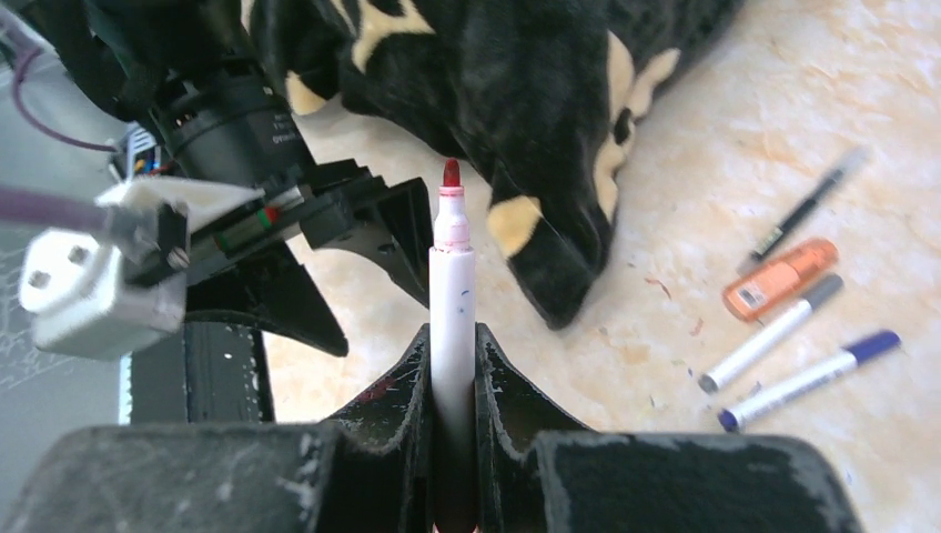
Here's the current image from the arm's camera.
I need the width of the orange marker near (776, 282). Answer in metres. Just about 0.026 m.
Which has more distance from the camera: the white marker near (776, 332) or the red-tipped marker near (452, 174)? The white marker, it's more distant.
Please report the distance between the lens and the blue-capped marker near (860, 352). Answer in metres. 0.306 m.
